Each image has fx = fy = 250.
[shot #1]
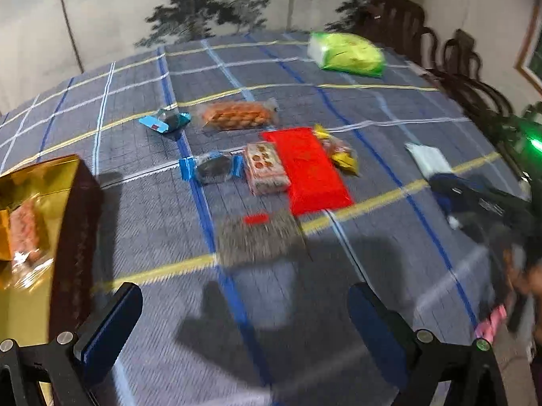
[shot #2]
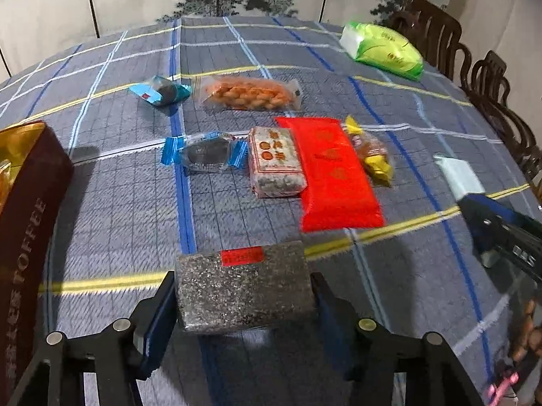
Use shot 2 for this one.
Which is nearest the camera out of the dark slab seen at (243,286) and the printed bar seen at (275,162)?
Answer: The dark slab.
